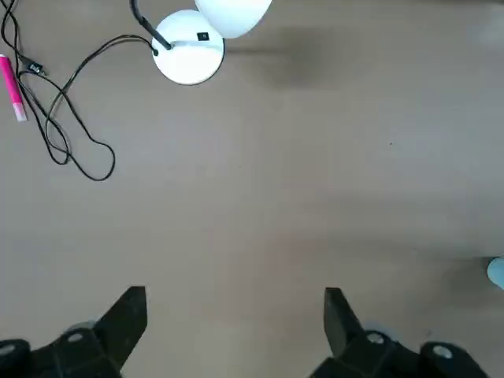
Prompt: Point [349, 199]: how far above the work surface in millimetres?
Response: 0

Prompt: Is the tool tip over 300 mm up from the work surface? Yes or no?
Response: Yes.

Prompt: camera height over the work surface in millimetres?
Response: 616

